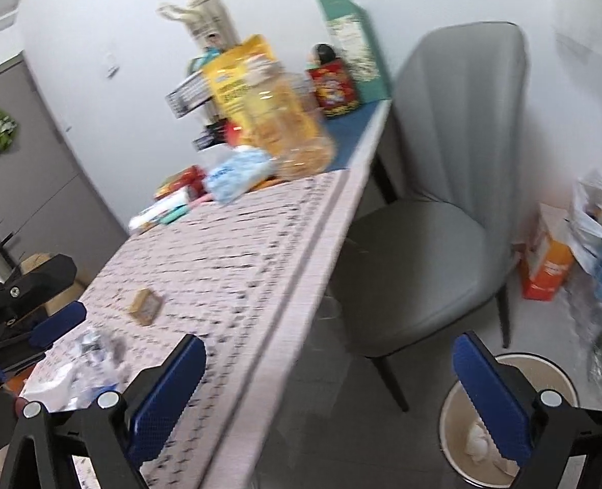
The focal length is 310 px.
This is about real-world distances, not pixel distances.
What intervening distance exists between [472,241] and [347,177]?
1.231 ft

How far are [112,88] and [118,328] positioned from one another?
4.181 feet

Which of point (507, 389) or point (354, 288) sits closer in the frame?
point (507, 389)

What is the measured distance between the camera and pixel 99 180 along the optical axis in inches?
65.70

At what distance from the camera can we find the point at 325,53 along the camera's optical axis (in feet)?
2.206

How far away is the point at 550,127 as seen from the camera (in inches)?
25.72

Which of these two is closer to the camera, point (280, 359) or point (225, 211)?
point (280, 359)

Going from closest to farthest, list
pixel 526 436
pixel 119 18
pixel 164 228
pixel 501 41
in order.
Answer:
pixel 526 436 < pixel 501 41 < pixel 164 228 < pixel 119 18

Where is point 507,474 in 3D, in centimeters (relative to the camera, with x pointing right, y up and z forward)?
(42.2, -49.1, 41.3)

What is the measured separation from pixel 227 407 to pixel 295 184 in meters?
0.385

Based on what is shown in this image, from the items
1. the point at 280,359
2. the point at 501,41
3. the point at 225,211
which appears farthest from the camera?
the point at 225,211

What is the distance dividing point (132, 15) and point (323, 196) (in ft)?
3.898

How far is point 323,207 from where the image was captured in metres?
0.431

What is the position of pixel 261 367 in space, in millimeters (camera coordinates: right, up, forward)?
(-37, -109, 263)

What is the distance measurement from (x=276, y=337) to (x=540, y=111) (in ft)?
3.006

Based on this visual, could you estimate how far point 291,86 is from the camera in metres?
0.463

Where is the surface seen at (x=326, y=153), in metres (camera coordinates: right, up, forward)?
(0.043, 0.160, 0.530)

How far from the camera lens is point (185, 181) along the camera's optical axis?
73.8 centimetres

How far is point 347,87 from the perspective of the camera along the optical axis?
0.734 metres

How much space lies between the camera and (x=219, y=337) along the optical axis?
0.316m

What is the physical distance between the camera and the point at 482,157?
0.549 meters

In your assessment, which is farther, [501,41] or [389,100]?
[389,100]

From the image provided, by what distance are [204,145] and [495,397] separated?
1.079 m
